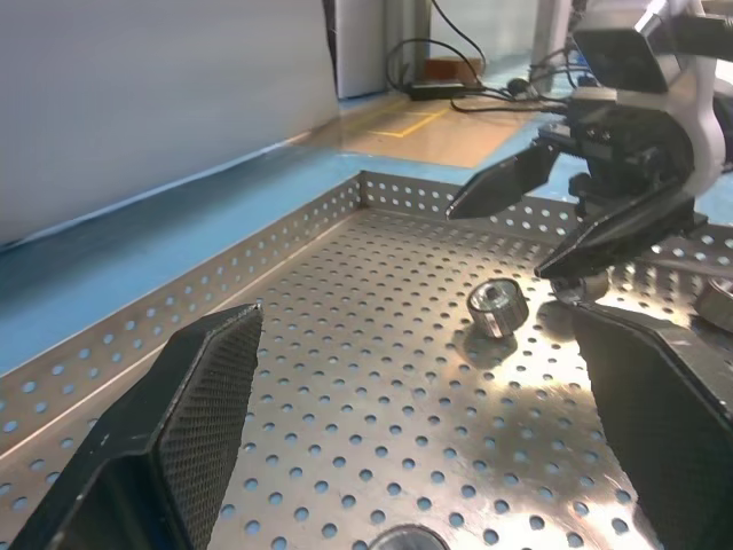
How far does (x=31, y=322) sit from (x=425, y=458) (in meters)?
0.305

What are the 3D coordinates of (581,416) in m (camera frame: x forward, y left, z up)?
(0.229, -0.110, -0.072)

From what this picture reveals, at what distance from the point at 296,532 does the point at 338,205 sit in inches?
12.47

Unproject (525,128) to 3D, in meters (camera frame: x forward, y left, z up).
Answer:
(0.718, -0.255, 0.241)

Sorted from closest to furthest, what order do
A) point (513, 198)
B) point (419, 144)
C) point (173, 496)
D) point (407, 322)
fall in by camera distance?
1. point (173, 496)
2. point (513, 198)
3. point (407, 322)
4. point (419, 144)

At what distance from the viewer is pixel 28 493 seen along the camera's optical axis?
210 millimetres

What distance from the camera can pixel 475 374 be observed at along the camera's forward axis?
0.853 ft

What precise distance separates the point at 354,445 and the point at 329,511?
0.118ft

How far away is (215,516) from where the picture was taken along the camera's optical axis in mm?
76

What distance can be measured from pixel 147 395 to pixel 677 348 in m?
0.083

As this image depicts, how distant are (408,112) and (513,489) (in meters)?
0.790

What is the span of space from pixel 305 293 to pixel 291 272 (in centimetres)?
3.8

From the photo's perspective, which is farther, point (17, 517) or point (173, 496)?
point (17, 517)

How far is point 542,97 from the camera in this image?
858mm

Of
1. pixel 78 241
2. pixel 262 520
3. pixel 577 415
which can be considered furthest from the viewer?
pixel 78 241

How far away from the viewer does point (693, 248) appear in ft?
1.129

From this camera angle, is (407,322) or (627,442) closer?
(627,442)

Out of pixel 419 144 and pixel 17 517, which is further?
pixel 419 144

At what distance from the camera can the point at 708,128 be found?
0.691 ft

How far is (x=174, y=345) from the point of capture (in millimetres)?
77

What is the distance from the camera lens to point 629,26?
0.634 feet

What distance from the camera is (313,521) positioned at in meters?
0.190

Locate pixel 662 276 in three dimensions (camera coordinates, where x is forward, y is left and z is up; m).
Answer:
(0.331, -0.221, 0.001)
